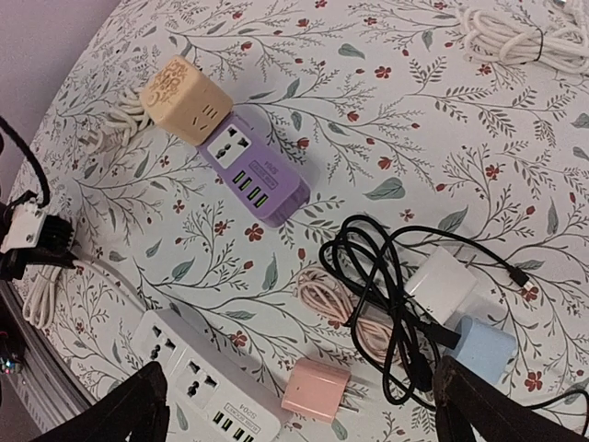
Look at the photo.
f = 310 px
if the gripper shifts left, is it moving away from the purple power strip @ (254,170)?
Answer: Nope
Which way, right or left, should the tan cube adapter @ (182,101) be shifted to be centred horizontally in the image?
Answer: right
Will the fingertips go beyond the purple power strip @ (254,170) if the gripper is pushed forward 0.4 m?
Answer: Yep
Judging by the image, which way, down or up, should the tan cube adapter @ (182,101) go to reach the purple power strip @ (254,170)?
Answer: down
